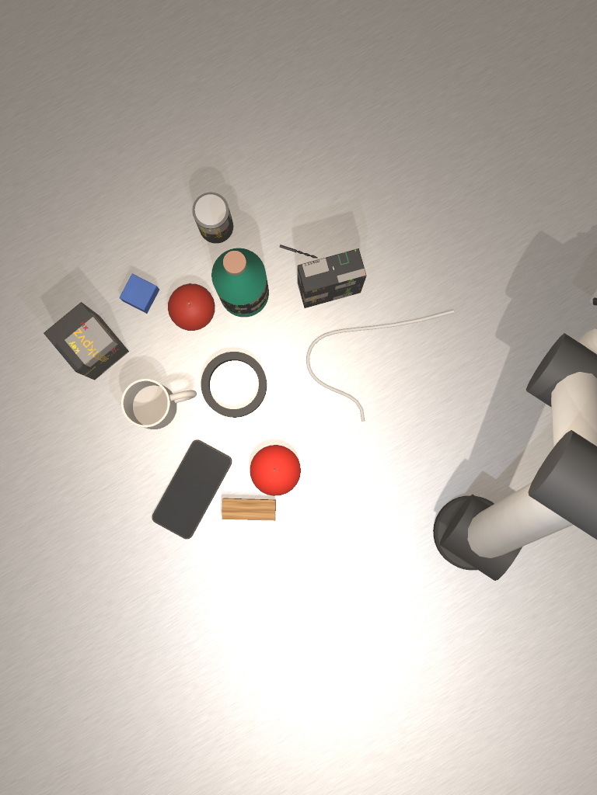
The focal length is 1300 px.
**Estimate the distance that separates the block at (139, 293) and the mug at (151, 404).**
0.17 m

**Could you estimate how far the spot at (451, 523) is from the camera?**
1.85 m

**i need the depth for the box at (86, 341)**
1.83 m

